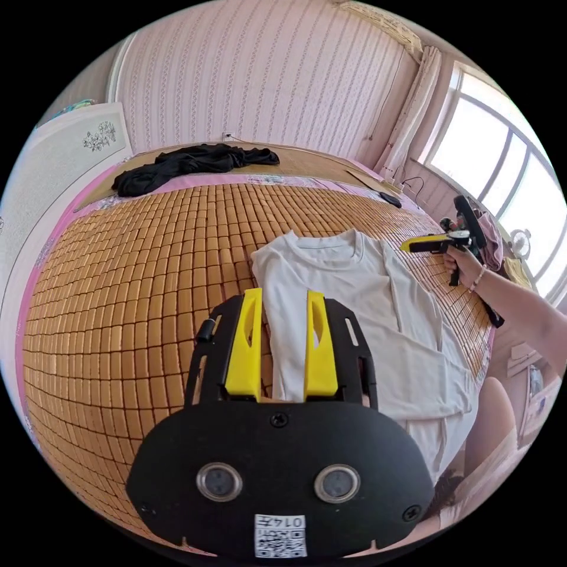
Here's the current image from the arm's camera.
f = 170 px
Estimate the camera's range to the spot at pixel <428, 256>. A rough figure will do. 0.62 m.
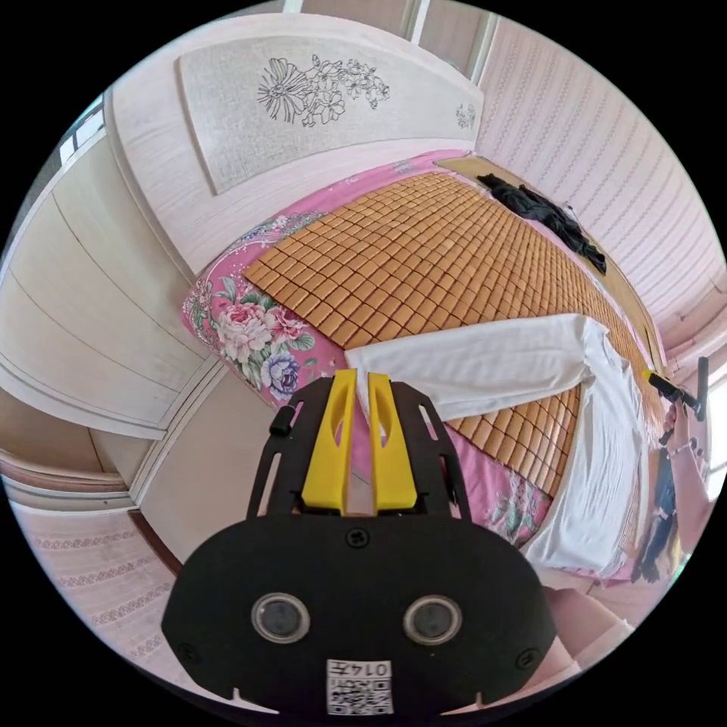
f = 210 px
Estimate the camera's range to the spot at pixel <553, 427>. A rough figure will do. 0.32 m.
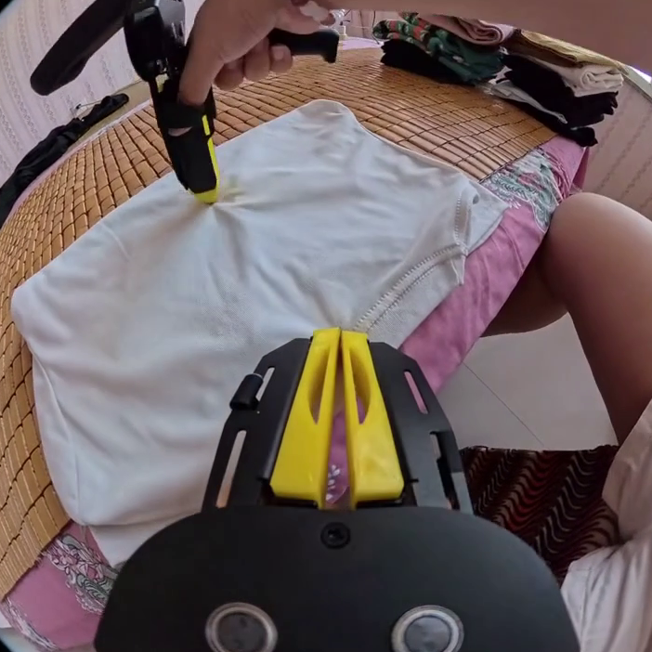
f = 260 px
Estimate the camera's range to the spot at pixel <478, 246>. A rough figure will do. 0.27 m.
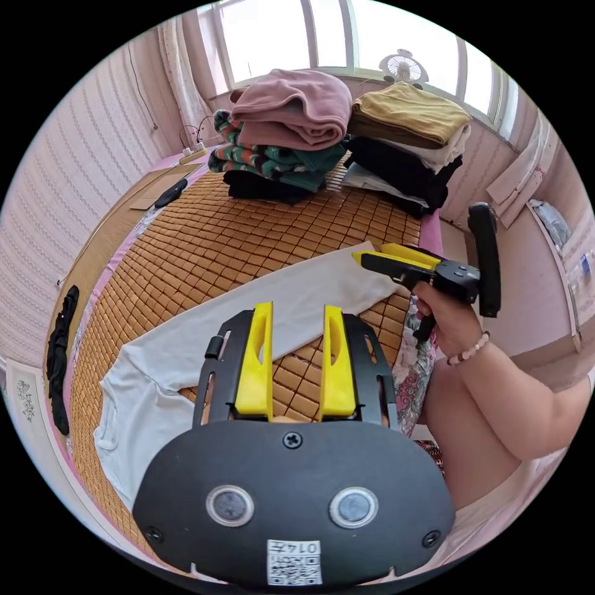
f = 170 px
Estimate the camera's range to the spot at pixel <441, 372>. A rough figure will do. 0.29 m.
